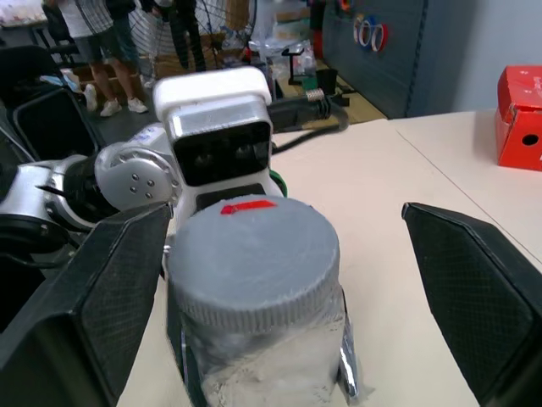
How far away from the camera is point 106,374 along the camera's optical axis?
61 millimetres

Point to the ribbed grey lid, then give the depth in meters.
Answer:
(253, 250), 0.087 meters

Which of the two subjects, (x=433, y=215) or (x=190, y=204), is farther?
(x=190, y=204)

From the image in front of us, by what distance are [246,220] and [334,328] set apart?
0.04 meters

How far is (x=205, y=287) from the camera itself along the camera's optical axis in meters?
0.08

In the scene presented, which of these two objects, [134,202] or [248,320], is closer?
[248,320]

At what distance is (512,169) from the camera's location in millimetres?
472

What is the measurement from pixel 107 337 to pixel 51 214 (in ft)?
0.86

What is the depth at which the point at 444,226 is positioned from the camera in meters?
0.08

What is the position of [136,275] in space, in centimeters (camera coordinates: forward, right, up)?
(7.3, -2.9, -1.6)

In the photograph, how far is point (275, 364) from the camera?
85mm

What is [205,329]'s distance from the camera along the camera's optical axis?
0.08 m

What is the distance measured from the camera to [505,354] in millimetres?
60

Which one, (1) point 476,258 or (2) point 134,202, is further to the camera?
(2) point 134,202

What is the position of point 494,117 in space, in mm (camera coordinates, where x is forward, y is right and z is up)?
(608, 414, 152)

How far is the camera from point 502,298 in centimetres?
6.1

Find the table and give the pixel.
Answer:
[406,182]

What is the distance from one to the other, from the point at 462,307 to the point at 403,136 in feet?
1.84

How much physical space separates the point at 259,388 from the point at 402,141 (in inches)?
21.70
